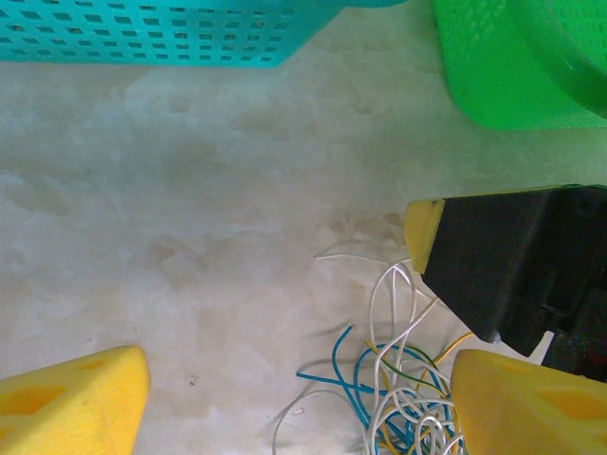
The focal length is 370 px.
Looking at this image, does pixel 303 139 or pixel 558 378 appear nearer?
pixel 558 378

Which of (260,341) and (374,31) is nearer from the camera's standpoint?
(260,341)

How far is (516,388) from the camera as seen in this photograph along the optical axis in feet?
0.231

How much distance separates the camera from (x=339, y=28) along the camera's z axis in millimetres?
234

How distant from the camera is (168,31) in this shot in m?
0.157

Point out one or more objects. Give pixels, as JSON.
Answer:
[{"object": "cables", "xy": [409, 379]}]

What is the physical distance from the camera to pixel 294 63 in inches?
8.82

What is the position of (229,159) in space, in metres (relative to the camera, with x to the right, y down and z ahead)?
(-0.038, -0.039, 0.207)

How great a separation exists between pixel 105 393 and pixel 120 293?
119 millimetres

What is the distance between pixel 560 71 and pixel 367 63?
0.378 feet

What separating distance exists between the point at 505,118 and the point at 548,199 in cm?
12.6

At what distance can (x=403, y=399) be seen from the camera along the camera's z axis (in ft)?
0.674

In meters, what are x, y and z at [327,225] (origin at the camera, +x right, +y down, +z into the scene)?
(0.017, -0.003, 0.214)

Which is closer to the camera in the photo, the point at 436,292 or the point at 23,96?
the point at 436,292

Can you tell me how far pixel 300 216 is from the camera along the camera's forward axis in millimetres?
211

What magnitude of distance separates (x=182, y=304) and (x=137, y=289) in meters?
0.023

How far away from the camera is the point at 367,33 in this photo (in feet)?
0.784

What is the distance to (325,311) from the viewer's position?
0.207 meters
